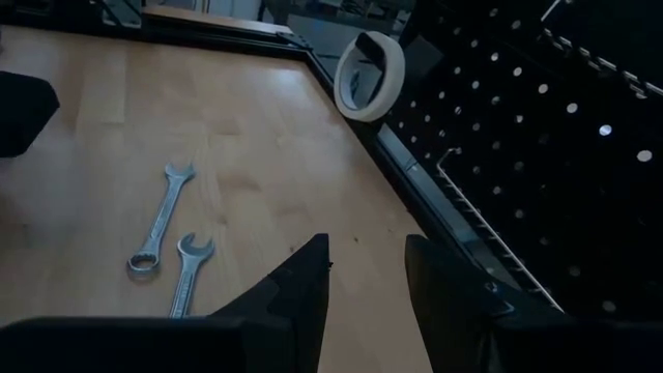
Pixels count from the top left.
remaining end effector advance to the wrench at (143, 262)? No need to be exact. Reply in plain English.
The gripper's remaining advance to be level with the wrench at (143, 262) is 13 cm.
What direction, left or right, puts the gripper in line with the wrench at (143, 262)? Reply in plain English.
The wrench at (143, 262) is positioned to the gripper's left.
